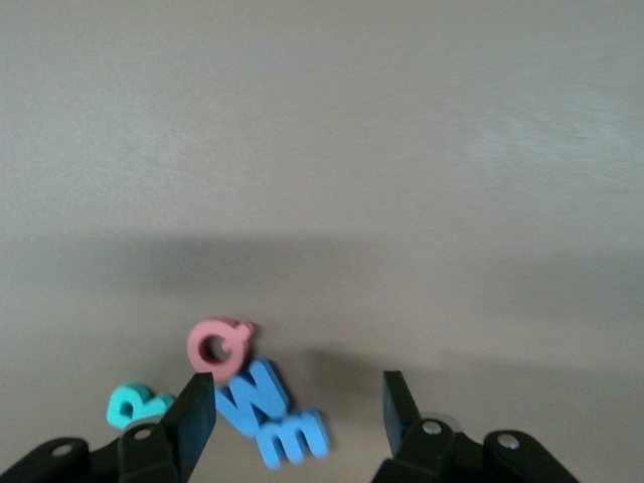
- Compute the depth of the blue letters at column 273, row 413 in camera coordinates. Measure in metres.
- About 0.205 metres.
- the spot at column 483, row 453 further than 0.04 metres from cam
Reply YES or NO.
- YES.
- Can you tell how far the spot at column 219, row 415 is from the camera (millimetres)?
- It's 221 millimetres away.
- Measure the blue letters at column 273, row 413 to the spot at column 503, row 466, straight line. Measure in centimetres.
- Approximately 13.7 centimetres.
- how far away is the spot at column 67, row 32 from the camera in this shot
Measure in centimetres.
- The spot at column 67, row 32 sits about 21.2 centimetres away.
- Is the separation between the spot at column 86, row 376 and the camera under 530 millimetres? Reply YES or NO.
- YES.
